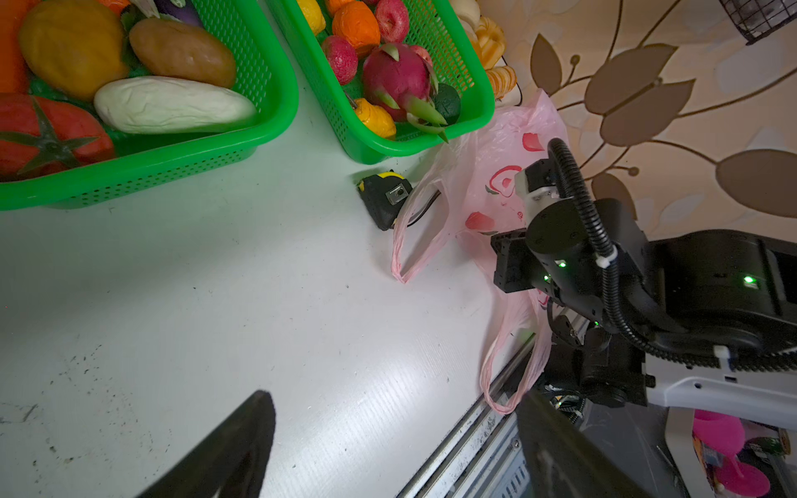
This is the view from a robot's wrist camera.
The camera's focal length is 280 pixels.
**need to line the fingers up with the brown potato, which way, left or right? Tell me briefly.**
Left, no doubt.

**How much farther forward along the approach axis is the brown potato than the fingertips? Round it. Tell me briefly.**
Approx. 10 inches.

